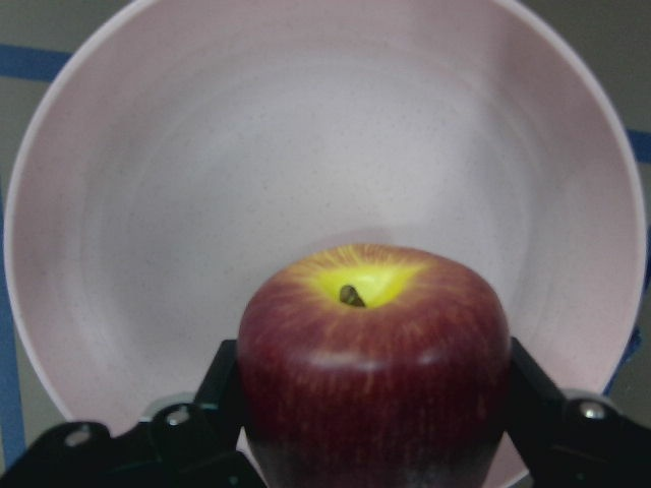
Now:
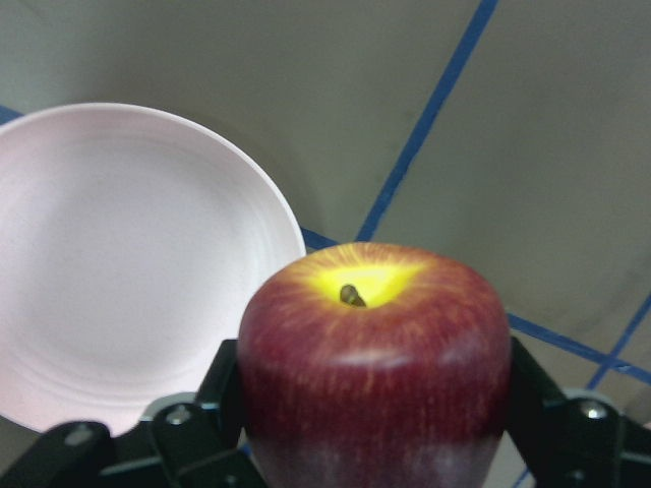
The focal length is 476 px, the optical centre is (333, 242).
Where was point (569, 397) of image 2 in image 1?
on the gripper
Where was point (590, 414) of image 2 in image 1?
on the gripper
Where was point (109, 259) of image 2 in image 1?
[287, 255]
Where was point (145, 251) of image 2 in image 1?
[337, 229]
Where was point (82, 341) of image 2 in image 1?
hidden
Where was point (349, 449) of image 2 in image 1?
moved
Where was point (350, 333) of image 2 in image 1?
moved
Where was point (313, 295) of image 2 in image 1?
moved
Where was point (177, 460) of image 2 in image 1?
on the gripper
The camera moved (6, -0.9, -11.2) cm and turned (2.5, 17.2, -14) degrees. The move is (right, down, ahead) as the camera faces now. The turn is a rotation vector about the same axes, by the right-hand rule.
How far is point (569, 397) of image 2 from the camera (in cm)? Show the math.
Match in image 1: it moves with the camera, so can't triangulate
Depth ≈ 11.3 cm
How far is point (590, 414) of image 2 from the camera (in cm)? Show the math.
Match in image 1: it moves with the camera, so can't triangulate
Depth ≈ 10.1 cm
